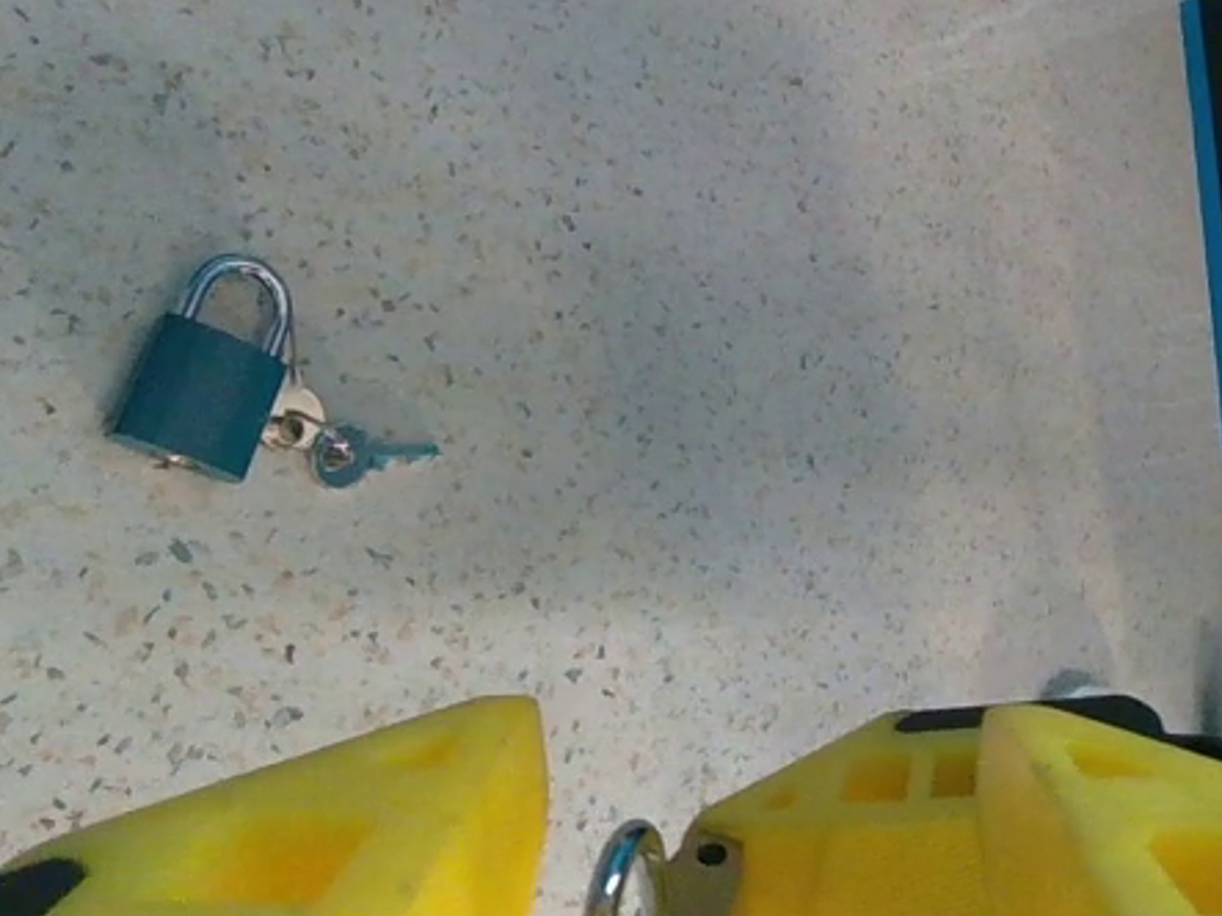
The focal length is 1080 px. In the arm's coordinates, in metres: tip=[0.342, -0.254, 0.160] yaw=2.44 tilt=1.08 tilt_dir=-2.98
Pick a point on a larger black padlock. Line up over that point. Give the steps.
Larger black padlock: at (202, 393)
Going straight down, the gripper lands at: (115, 700)
Gap right in the picture ≈ 0.002 m
Gap up in the picture ≈ 0.054 m
Picture right, in the arm's axes = (cos(yaw), sin(yaw)) = (cos(2.44), sin(2.44)) = (-0.764, 0.645)
Picture up, in the arm's axes = (-sin(yaw), cos(yaw)) = (-0.645, -0.764)
Move = gap right · picture right + gap up · picture up = 0.002 · (-0.764, 0.645) + 0.054 · (-0.645, -0.764) = (-0.036, -0.040) m
Goal = tip + move = (0.342, -0.254) + (-0.036, -0.040) = (0.306, -0.294) m
Length of the move = √((-0.036)² + (-0.040)²) = 0.054 m
Lined up already (within 0.02 m)? 0.054 ≥ 0.02, so no
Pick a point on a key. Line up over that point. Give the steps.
Key: at (343, 451)
Going straight down, the gripper lands at: (115, 700)
Gap right in the picture ≈ 0.035 m
Gap up in the picture ≈ 0.050 m
Picture right, in the arm's axes = (cos(yaw), sin(yaw)) = (cos(2.44), sin(2.44)) = (-0.764, 0.645)
Picture up, in the arm's axes = (-sin(yaw), cos(yaw)) = (-0.645, -0.764)
Move = gap right · picture right + gap up · picture up = 0.035 · (-0.764, 0.645) + 0.050 · (-0.645, -0.764) = (-0.059, -0.016) m
Goal = tip + move = (0.342, -0.254) + (-0.059, -0.016) = (0.283, -0.270) m
Length of the move = √((-0.059)² + (-0.016)²) = 0.061 m
Lined up already (within 0.02 m)? 0.061 ≥ 0.02, so no
